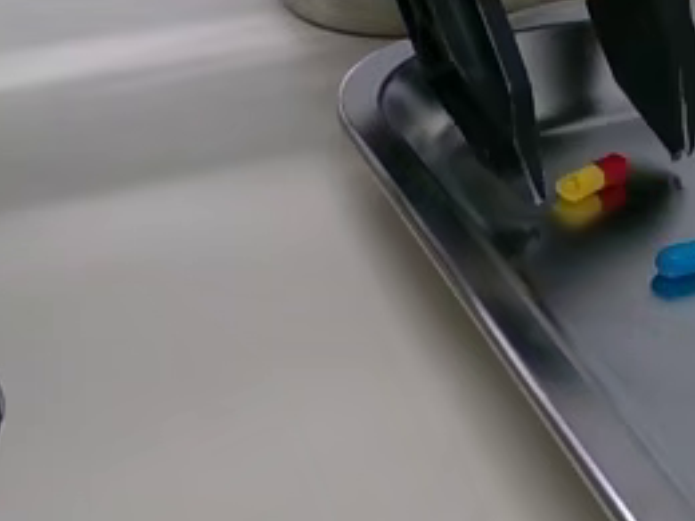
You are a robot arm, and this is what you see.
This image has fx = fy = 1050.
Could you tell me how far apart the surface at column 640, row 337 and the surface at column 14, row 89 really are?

Approx. 0.223 m.

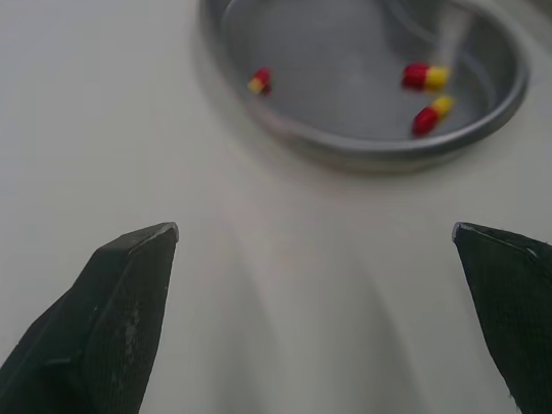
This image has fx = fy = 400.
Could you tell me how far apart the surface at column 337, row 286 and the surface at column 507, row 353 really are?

Approx. 0.071 m.

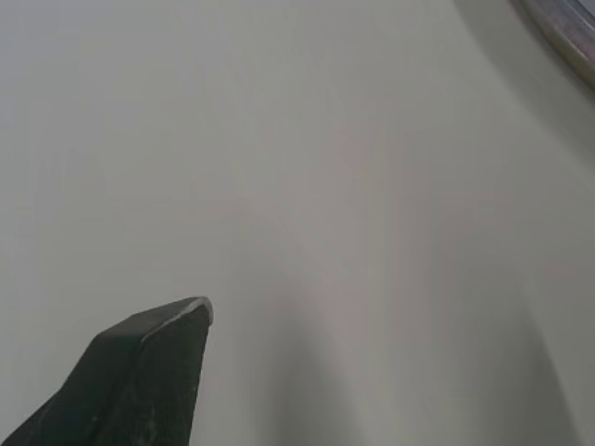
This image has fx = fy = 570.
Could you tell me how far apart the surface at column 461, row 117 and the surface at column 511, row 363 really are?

Approx. 0.065 m.

